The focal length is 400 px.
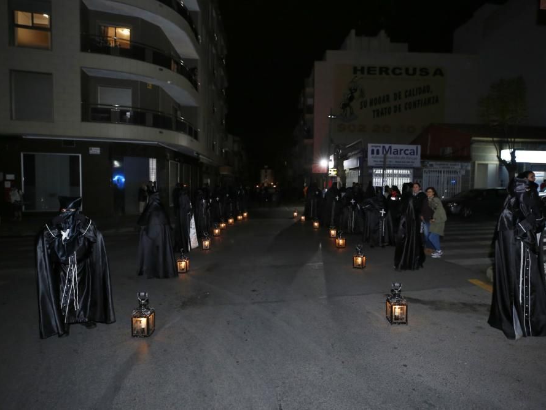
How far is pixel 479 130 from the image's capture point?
2701 cm

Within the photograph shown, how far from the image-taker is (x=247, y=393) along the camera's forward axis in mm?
3590

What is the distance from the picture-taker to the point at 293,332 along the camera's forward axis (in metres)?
5.01

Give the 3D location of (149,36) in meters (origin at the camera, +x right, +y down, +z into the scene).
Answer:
(-7.06, -9.63, 22.75)

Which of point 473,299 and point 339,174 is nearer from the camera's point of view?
point 473,299

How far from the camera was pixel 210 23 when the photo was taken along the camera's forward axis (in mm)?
34790

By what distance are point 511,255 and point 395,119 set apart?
3776 cm

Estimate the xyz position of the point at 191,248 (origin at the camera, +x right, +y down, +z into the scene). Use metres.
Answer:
(-2.27, 1.22, 11.11)

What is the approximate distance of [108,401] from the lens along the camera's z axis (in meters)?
3.46

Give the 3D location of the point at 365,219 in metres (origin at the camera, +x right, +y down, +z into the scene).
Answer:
(2.79, 0.43, 11.92)

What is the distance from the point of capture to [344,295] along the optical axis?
6624 mm

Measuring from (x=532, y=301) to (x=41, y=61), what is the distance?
21.7 m

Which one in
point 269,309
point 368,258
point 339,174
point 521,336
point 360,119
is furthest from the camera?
point 360,119

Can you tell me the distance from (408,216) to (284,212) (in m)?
17.1

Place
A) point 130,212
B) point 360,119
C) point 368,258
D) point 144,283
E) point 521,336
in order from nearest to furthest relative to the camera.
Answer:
point 521,336 < point 144,283 < point 368,258 < point 130,212 < point 360,119

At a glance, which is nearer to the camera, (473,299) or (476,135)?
(473,299)

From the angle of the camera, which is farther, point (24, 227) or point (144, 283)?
point (24, 227)

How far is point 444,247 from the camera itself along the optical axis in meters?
11.4

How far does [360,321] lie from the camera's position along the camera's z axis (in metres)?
5.37

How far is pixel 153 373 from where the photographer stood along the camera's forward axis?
3950mm

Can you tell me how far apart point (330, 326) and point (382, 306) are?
1235 mm

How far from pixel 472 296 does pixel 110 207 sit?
1873cm

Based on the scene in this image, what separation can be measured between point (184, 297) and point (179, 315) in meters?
0.94
